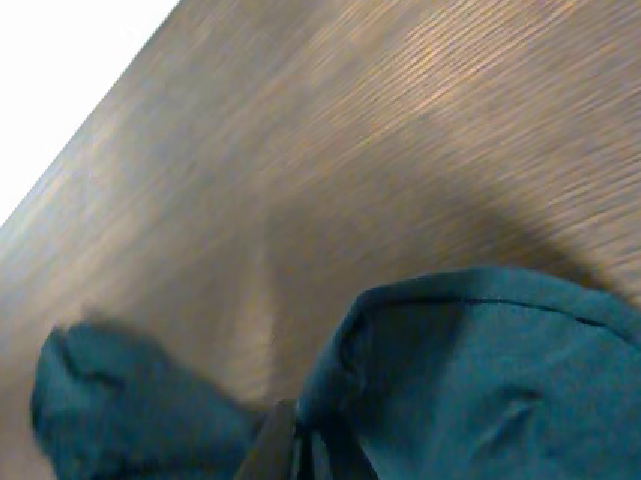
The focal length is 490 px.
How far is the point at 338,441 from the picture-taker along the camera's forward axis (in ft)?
0.238

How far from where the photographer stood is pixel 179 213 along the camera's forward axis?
315 mm

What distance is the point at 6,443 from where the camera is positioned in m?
0.525

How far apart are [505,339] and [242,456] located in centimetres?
18.9

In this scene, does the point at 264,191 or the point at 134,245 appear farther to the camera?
the point at 134,245

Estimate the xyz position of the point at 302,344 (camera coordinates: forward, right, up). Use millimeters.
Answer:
(268, -10, -57)

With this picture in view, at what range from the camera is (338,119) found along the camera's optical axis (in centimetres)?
24.0

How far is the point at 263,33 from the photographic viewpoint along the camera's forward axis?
0.260 metres

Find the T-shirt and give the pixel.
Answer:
(520, 384)

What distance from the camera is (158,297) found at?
13.31 inches

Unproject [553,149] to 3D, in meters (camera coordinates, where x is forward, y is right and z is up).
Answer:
(0.188, 0.088, 0.034)

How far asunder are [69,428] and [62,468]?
0.052 m

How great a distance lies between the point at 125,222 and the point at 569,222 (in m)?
0.289

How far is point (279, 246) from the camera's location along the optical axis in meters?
0.270

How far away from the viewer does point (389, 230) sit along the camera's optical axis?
0.230m

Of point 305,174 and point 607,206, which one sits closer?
point 607,206

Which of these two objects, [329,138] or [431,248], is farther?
[329,138]

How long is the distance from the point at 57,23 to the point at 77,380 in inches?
10.60
